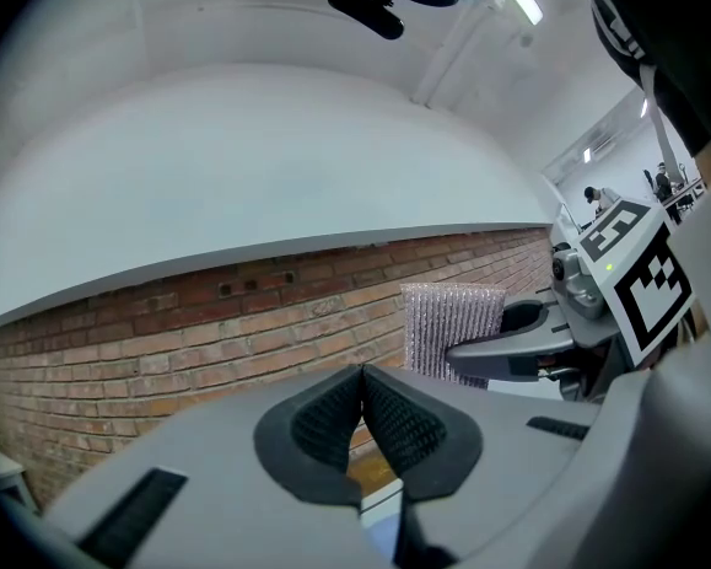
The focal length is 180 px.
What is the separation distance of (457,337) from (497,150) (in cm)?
249.8

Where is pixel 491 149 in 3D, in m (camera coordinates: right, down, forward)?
(1.395, -1.368, 1.348)

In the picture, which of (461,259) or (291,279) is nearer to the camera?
(291,279)

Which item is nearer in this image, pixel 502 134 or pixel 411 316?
pixel 411 316

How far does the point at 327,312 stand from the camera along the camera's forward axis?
0.587 metres

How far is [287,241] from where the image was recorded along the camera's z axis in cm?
47.6

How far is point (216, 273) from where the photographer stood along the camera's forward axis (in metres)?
0.509

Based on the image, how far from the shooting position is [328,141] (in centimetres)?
61.6

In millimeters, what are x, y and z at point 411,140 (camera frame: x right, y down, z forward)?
(307, -782, 820)

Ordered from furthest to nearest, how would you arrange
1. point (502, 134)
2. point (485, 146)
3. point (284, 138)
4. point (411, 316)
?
point (502, 134) > point (485, 146) > point (284, 138) > point (411, 316)

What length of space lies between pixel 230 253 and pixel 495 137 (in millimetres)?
3049

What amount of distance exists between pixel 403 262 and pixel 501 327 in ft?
2.057

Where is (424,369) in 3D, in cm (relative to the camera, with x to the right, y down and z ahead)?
(6.4, 8.1, 16.2)

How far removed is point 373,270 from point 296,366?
1.392 ft

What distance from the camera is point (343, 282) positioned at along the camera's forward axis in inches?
25.28

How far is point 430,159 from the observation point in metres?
0.821

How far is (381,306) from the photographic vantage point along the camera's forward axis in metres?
0.655

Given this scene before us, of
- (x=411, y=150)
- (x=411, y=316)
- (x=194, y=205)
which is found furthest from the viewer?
(x=411, y=150)

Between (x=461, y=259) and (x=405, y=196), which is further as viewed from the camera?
(x=461, y=259)

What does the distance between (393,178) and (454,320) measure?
0.699 m

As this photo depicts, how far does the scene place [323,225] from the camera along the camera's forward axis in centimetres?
51.2

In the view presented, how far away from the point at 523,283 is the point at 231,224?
172.3cm

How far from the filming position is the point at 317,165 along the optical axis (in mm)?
567
